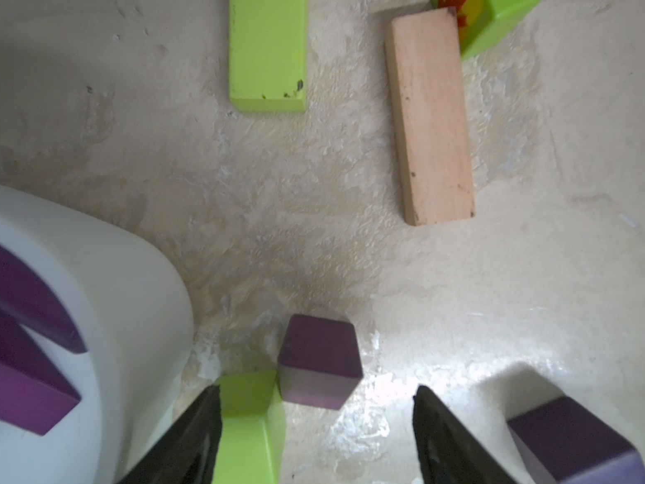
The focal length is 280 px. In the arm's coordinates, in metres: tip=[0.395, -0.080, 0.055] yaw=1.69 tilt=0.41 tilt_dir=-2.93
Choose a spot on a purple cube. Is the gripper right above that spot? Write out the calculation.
Purple cube: pixel (319, 361)
Spot straight below the gripper: (319, 392)
Error right in the image ≈ 0.000 m
Error up in the image ≈ 0.010 m
Image right, in the arm's axes = (cos(yaw), sin(yaw)) = (cos(1.69), sin(1.69)) = (-0.119, 0.993)
Image up, in the arm's axes = (-sin(yaw), cos(yaw)) = (-0.993, -0.119)
Move = error right · image right + error up · image up = 0.000 · (-0.119, 0.993) + 0.010 · (-0.993, -0.119) = (-0.010, -0.001) m
Goal = tip + move = (0.395, -0.080) + (-0.010, -0.001) = (0.385, -0.081) m
Length of the move = √((-0.010)² + (-0.001)²) = 0.010 m
Lined up (within 0.02 m)? 0.010 < 0.02, so yes
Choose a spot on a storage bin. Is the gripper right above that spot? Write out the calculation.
Storage bin: pixel (141, 274)
Spot straight below the gripper: (319, 392)
Error right in the image ≈ -0.061 m
Error up in the image ≈ 0.040 m
Image right, in the arm's axes = (cos(yaw), sin(yaw)) = (cos(1.69), sin(1.69)) = (-0.119, 0.993)
Image up, in the arm's axes = (-sin(yaw), cos(yaw)) = (-0.993, -0.119)
Move = error right · image right + error up · image up = -0.061 · (-0.119, 0.993) + 0.040 · (-0.993, -0.119) = (-0.032, -0.065) m
Goal = tip + move = (0.395, -0.080) + (-0.032, -0.065) = (0.363, -0.145) m
Length of the move = √((-0.032)² + (-0.065)²) = 0.072 m
Lined up (within 0.02 m)? 0.072 ≥ 0.02, so no
